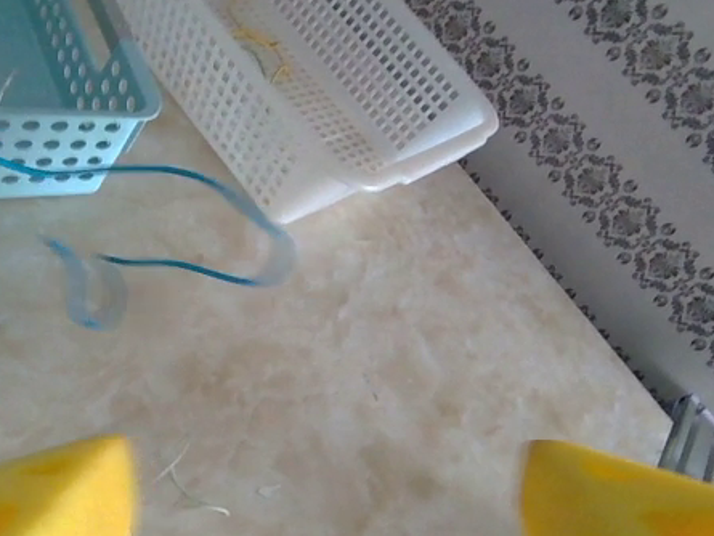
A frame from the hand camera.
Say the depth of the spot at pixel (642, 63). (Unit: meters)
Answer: 0.648 meters
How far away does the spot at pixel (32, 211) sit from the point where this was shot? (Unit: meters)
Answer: 0.364 meters
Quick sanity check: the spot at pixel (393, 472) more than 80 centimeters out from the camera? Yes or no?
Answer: no
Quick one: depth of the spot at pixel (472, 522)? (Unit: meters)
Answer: 0.437 meters
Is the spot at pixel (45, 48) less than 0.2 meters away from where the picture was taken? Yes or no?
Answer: no
